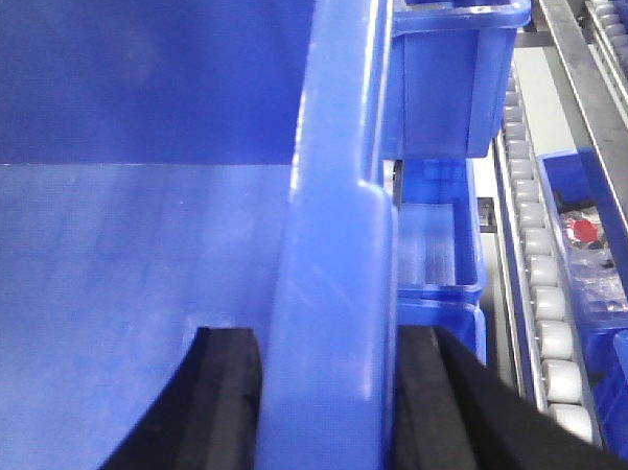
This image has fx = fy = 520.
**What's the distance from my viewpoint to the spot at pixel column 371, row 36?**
4.7 inches

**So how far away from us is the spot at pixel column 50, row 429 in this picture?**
10.4 inches

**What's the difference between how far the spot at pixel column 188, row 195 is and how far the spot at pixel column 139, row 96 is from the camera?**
1.7 inches

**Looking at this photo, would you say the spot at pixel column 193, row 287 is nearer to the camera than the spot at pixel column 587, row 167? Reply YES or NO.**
YES

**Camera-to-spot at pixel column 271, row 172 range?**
12.8 inches

